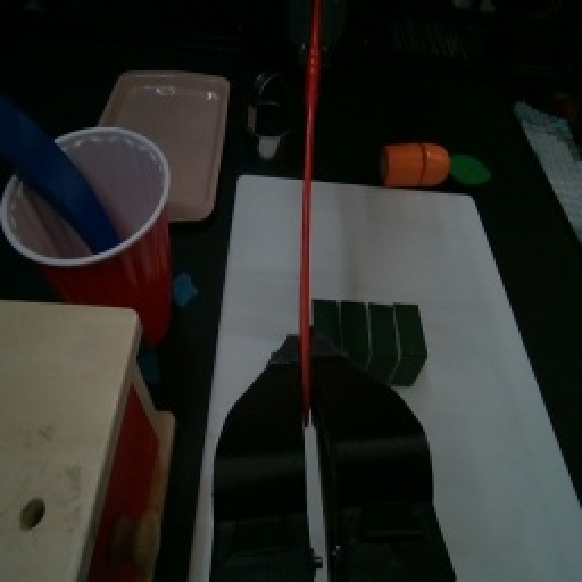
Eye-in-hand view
Suppose a fan blew on the orange toy from the side that faces the centre of the picture. Which way would it get pushed, right or left?
right
Sliding the orange toy straight sideways out of the frame, which way is the longer trip, right or left?
left
